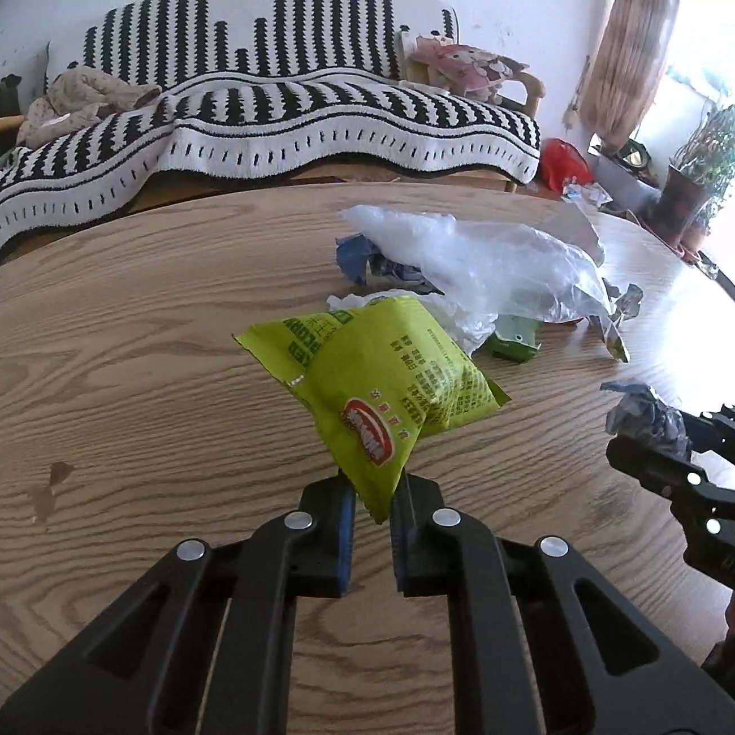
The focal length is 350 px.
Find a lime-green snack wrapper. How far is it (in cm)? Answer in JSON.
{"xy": [382, 379], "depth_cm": 10.0}
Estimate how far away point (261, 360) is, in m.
0.108
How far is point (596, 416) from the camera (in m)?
0.197
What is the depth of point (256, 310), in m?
0.217
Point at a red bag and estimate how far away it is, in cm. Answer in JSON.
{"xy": [564, 164], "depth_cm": 170.0}
